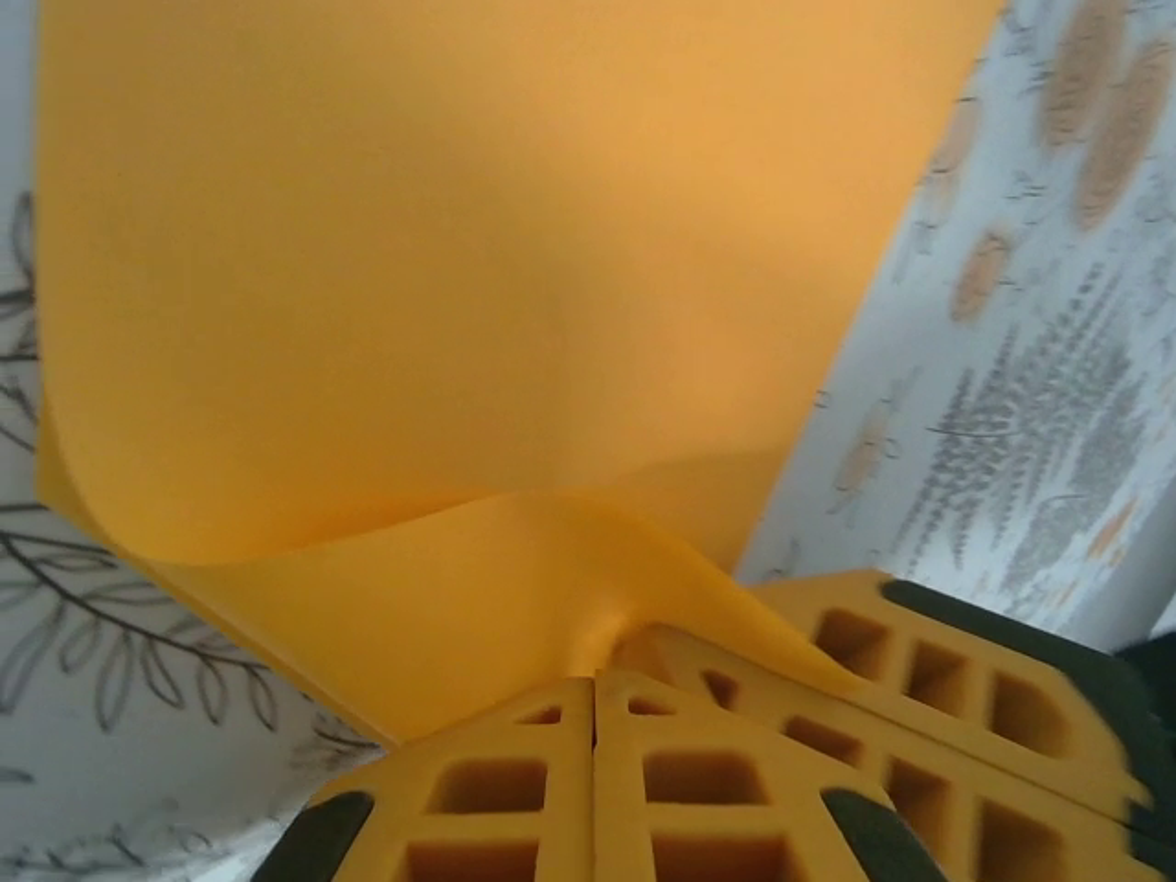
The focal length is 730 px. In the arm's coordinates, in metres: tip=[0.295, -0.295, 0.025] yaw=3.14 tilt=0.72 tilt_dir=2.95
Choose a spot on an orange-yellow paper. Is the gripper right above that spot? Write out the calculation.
Orange-yellow paper: pixel (447, 307)
Going straight down, the gripper lands at: (541, 659)
Error right in the picture: about -0.008 m
Error up in the picture: about 0.055 m
Picture right, in the arm's axes = (cos(yaw), sin(yaw)) = (cos(3.14), sin(3.14)) = (-1.000, 0.002)
Picture up, in the arm's axes = (-sin(yaw), cos(yaw)) = (-0.002, -1.000)
Move = error right * picture right + error up * picture up = -0.008 * (-1.000, 0.002) + 0.055 * (-0.002, -1.000) = (0.008, -0.055) m
Goal = tip + move = (0.295, -0.295) + (0.008, -0.055) = (0.303, -0.350) m
Length of the move = sqrt(0.008^2 + (-0.055)^2) = 0.056 m
Lined up (within 0.02 m)? 0.056 >= 0.02, so no
